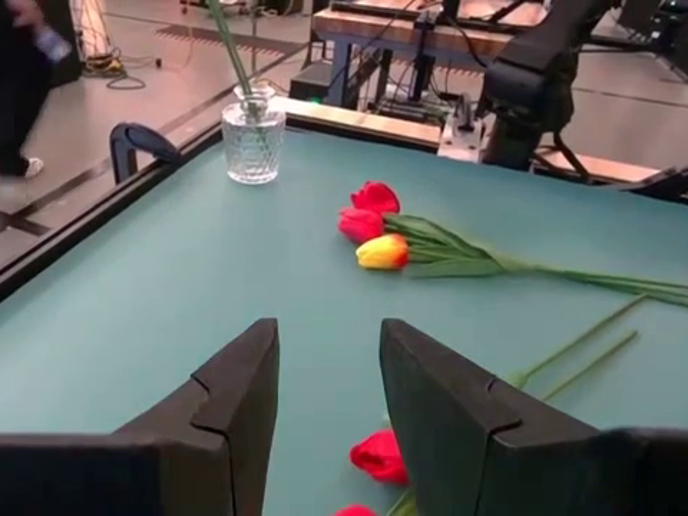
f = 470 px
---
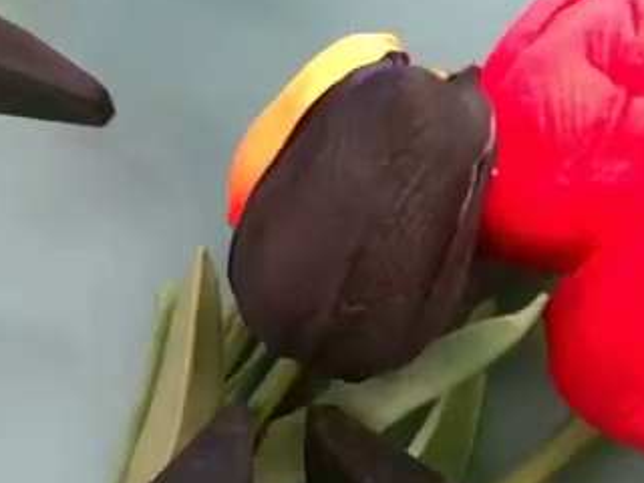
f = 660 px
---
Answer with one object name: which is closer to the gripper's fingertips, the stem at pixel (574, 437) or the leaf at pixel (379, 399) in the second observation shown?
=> the leaf
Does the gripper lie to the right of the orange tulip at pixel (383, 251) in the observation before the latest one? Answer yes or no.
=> no
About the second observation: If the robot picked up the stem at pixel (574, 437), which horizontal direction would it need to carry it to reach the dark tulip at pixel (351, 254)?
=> left
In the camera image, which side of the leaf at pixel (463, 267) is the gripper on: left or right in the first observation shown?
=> left
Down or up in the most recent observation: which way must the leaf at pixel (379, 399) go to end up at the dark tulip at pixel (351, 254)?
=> up
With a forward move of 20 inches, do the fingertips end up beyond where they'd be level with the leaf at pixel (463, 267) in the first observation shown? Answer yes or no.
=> yes
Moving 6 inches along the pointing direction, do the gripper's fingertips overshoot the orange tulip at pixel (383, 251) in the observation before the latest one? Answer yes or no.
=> no
